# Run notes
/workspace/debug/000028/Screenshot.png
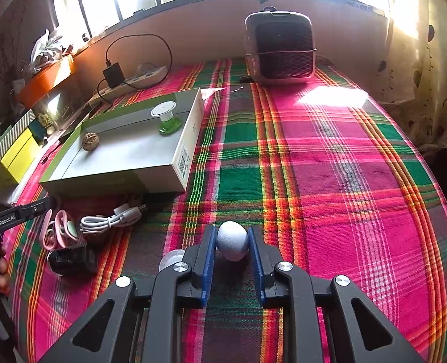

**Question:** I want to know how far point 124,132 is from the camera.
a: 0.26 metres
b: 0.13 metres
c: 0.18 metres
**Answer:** a

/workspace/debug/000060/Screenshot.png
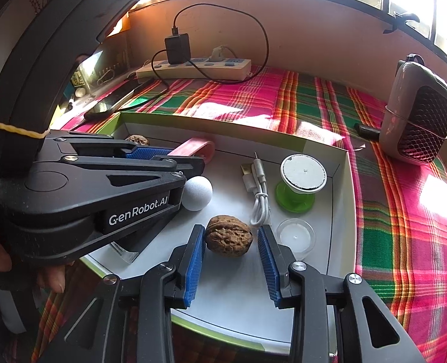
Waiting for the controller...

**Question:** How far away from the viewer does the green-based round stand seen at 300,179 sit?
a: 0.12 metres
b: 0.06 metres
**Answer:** a

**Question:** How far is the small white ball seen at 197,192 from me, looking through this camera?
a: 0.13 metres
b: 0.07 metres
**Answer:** a

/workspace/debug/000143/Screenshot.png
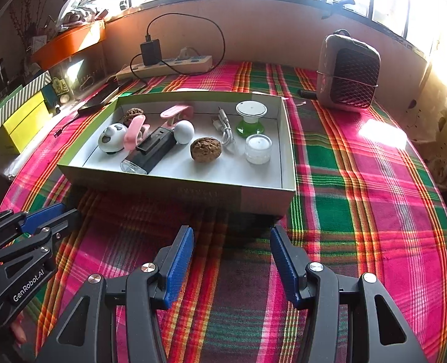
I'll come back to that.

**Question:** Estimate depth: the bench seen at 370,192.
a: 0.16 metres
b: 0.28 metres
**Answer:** a

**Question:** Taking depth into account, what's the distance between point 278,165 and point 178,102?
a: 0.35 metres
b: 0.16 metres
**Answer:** b

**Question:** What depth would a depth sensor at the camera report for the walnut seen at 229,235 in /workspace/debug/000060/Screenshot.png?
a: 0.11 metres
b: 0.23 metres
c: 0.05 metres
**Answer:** a

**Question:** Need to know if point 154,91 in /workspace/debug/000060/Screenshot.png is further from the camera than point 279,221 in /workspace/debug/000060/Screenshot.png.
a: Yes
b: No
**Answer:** a

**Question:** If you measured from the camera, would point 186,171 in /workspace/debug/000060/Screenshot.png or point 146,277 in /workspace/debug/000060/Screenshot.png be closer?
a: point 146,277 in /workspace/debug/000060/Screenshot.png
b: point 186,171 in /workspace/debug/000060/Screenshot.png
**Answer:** a

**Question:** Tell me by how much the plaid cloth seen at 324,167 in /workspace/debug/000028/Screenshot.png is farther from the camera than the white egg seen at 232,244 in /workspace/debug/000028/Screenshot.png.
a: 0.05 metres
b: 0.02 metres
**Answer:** a

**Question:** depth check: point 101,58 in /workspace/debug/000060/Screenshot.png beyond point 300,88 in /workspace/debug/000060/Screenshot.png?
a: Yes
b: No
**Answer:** a

